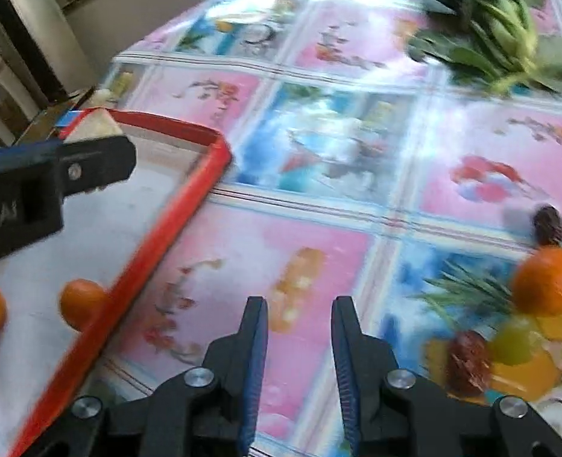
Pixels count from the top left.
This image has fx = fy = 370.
In this image, the depth of the flowered tablecloth at column 452, row 193 is roughly 194 mm.
The distance from the camera to the spot at pixel column 526, row 187 minus the distance to the spot at pixel column 253, row 393 comes out to 100 mm.
The z-distance from the camera to the spot at pixel column 122, row 424 is 65 mm.
In this image, the depth of the spot at pixel column 102, row 13 is roughly 1401 mm.
The distance from the camera to the spot at pixel column 357, row 301 comes out to 175 mm.
The spot at pixel column 203, row 310 lies at a distance from the flowered tablecloth at column 452, row 193 of about 154 mm.
